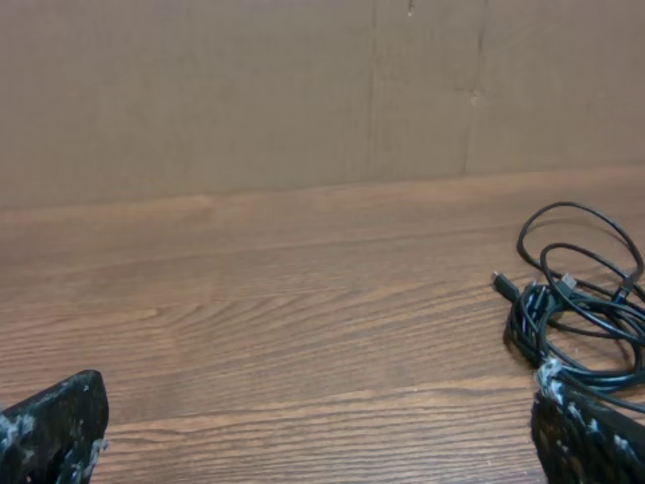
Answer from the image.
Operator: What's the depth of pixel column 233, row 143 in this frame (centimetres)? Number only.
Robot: 59.0
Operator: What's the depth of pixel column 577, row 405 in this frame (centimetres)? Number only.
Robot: 8.0
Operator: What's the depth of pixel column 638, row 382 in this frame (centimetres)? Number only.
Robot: 29.4
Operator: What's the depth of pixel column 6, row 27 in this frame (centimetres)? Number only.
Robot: 49.5
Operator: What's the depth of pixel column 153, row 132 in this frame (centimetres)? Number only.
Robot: 56.9
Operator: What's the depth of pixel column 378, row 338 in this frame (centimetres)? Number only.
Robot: 35.3
